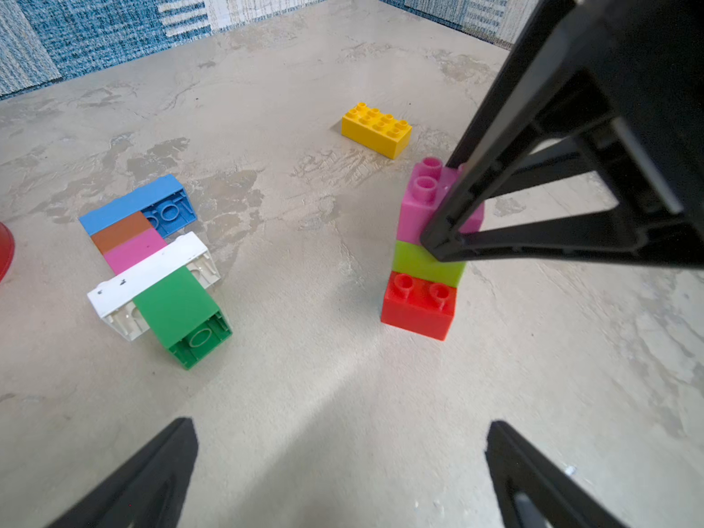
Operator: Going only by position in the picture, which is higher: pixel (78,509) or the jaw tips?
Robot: The jaw tips.
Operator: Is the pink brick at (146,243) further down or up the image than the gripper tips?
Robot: Up.
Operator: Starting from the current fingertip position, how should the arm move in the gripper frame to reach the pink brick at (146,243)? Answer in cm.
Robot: 11.9 centimetres left, then 1.5 centimetres up, then 10.6 centimetres forward.
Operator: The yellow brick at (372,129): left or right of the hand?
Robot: Right.
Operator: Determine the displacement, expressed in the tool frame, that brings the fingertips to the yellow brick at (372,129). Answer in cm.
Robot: 2.7 centimetres right, then 6.3 centimetres up, then 25.5 centimetres forward.
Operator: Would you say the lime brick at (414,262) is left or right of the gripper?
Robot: Right.
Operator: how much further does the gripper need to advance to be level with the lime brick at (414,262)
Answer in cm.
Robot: Approx. 6.9 centimetres.
